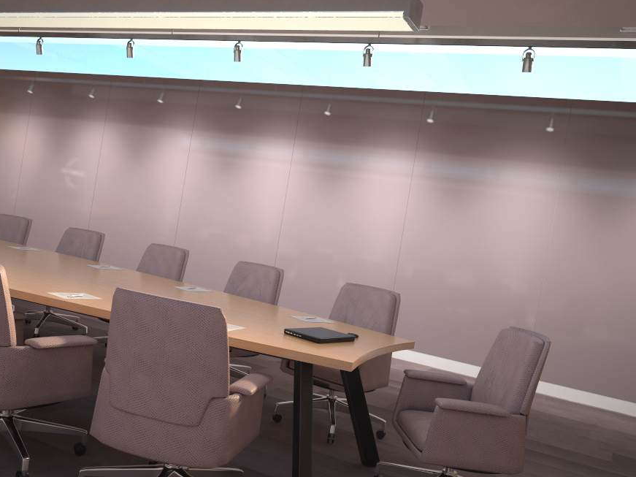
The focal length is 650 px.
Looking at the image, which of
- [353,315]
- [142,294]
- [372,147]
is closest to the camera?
[142,294]

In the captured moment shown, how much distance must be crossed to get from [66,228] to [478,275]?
6.00m

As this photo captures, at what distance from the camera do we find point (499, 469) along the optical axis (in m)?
3.00

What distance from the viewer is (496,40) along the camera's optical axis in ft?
19.1

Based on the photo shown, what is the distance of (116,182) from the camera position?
9.14 m

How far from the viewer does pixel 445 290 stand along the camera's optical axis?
717 centimetres

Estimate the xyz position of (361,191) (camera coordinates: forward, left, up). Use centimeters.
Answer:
(763, -51, 56)

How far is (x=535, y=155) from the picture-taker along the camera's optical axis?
6.87 m

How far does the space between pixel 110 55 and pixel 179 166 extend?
96.7 inches

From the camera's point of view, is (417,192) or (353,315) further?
(417,192)

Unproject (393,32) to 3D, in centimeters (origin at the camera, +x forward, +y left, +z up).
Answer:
(759, -88, 241)

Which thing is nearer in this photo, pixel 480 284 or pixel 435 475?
pixel 435 475

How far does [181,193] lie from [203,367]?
6.48 m

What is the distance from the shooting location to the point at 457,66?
24.9ft

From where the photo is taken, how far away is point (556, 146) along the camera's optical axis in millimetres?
6792

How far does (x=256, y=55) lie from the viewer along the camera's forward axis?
8.70m

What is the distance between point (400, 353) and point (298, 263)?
1634 millimetres

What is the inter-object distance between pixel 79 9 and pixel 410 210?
4.33 m

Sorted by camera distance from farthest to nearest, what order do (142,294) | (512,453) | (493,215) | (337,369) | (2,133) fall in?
(2,133) → (493,215) → (337,369) → (512,453) → (142,294)

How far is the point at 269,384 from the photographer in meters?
5.22

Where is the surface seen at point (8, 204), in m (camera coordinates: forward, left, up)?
(10.01, 4.86, 0.53)

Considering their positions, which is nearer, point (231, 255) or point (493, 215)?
point (493, 215)

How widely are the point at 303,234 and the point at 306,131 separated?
1262mm
